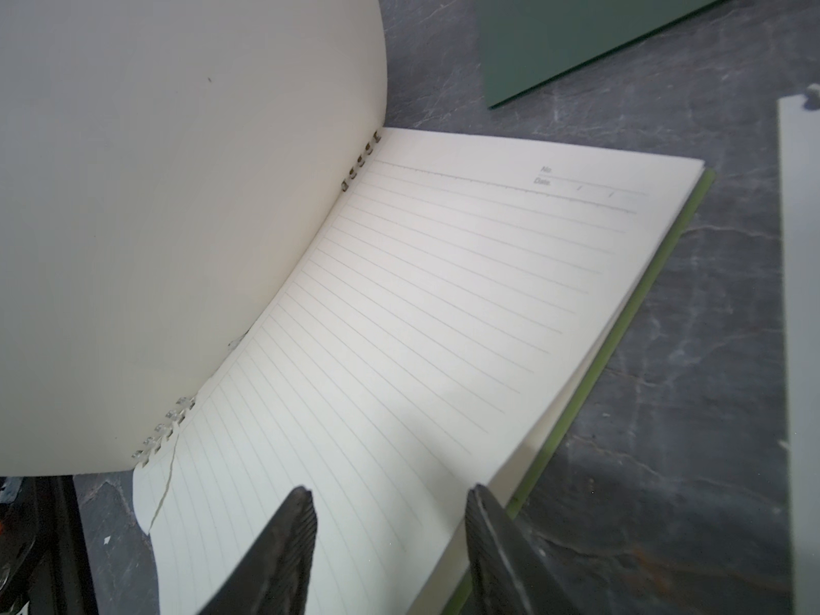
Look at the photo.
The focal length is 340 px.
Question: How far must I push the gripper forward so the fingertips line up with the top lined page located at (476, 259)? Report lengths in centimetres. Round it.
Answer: about 8 cm

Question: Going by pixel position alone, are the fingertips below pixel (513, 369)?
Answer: yes

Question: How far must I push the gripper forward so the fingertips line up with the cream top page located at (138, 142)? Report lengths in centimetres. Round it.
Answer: about 8 cm

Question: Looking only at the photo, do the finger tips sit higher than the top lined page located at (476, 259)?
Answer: no

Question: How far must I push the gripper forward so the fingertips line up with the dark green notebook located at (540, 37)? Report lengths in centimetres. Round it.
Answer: about 17 cm

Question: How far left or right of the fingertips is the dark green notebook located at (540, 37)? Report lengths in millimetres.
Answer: right by 83 mm

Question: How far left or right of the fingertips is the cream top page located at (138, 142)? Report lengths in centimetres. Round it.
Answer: left by 10 cm

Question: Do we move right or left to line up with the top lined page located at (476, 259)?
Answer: right

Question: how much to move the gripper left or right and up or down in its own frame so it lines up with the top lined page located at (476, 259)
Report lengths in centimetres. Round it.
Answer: right by 4 cm, then up by 4 cm

